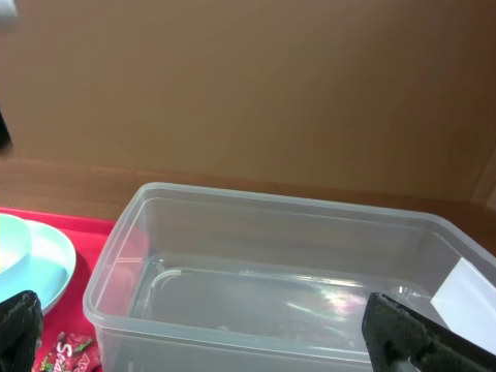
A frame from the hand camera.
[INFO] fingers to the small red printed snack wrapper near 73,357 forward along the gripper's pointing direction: 109 millimetres.
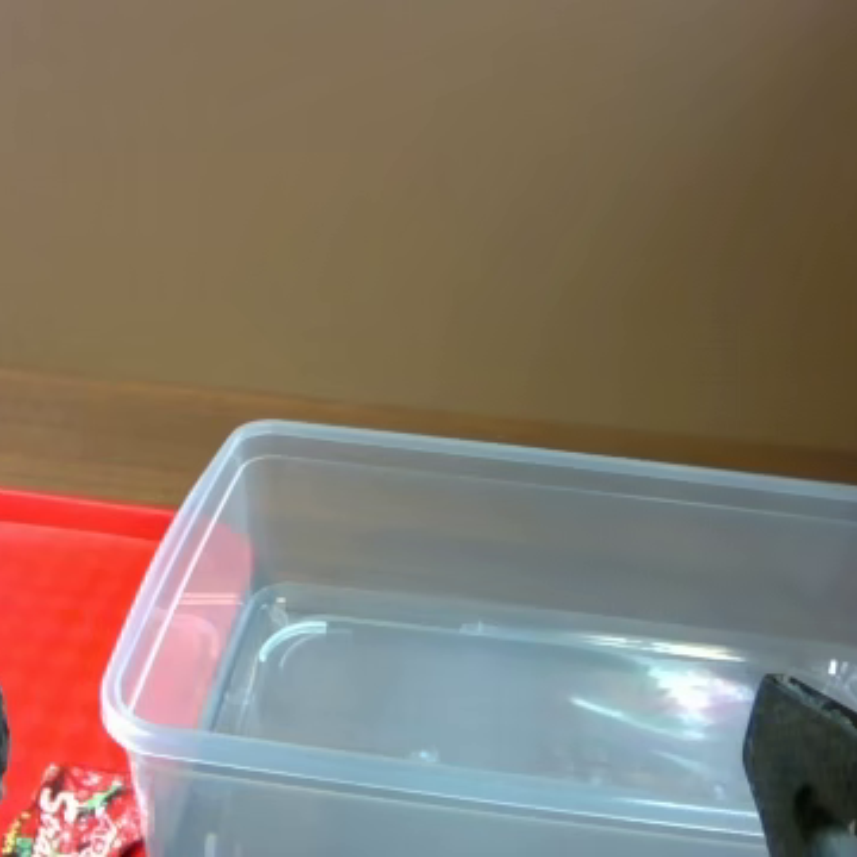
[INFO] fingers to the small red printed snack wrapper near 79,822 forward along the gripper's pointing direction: 109 millimetres.
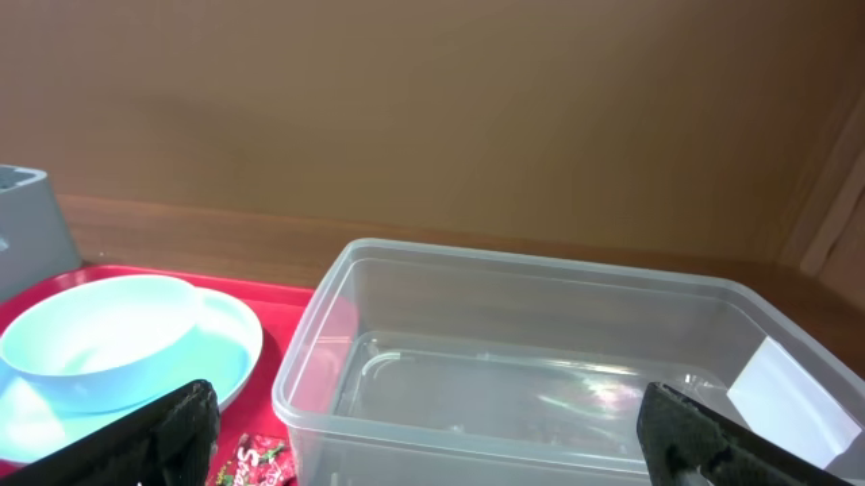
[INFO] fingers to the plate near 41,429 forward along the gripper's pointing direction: 130 millimetres.
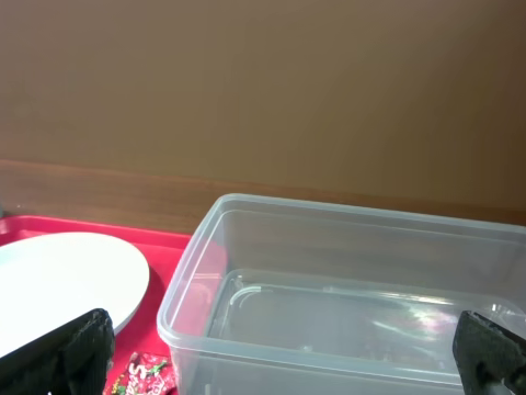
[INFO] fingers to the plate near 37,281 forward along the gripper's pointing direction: 212 millimetres.
